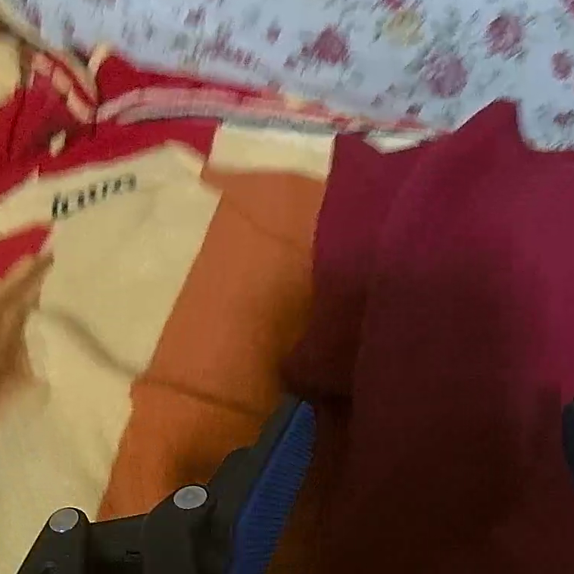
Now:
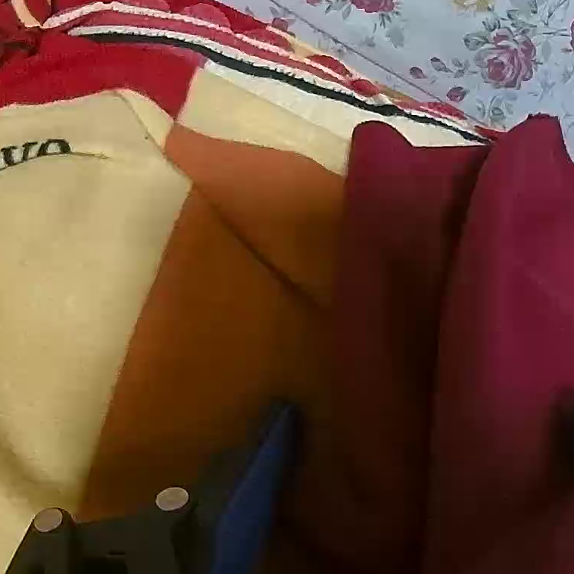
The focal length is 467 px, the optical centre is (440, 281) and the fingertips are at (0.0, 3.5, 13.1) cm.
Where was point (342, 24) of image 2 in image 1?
[316, 78]
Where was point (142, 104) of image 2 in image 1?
[181, 154]
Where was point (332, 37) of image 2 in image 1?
[312, 89]
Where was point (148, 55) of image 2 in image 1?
[179, 126]
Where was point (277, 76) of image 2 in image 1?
[276, 124]
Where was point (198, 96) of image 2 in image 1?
[220, 146]
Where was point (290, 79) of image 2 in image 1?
[286, 125]
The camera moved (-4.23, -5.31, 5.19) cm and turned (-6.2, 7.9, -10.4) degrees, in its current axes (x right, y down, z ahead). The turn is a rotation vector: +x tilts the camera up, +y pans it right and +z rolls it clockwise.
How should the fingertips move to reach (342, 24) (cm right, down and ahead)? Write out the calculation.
Match in image 1: (316, 78)
Lens distortion: significant, but it mostly cancels in the depth
Corrected for the turn = (316, 78) rotated by (6.2, -7.9, 10.4) degrees = (283, -24)
Disparity in x = 283 − 342 = -59 px
Pixels from centre = 283 − 440 = -157 px
Depth = (focal length × move right − pixels from centre × move ahead) / disparity = (467 × (-4.23) − (-157) × 5.19) / (-59) = (-1975.41 − (-814.83)) / (-59) = -1160.58 / (-59) = 19.7 cm
Right of the camera ≈ -4.7 cm
Down from the camera ≈ -12.4 cm
From the fingertips = (right, down, depth) − fingertips = (-4.7, -12.4, 19.7) − (0.0, 3.5, 13.1) = (-4.7, -15.9, 6.6) cm
Would closing now pinch that exact spot? no
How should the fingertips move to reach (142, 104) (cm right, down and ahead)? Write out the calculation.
Match in image 1: (181, 154)
Lens distortion: significant, but it mostly cancels in the depth
Corrected for the turn = (181, 154) rotated by (6.2, -7.9, 10.4) degrees = (112, 25)
Disparity in y = 25 − 104 = -79 px
Pixels from centre = 25 − 281 = -256 px
Depth = (focal length × move down − pixels from centre × move ahead) / disparity = (467 × (-5.31) − (-256) × 5.19) / (-79) = (-2479.77 − (-1328.64)) / (-79) = -1151.13 / (-79) = 14.6 cm
Right of the camera ≈ -11.7 cm
Down from the camera ≈ -7.0 cm
From the fingertips = (right, down, depth) − fingertips = (-11.7, -7.0, 14.6) − (0.0, 3.5, 13.1) = (-11.7, -10.5, 1.5) cm
Would closing now pinch that exact spot? no
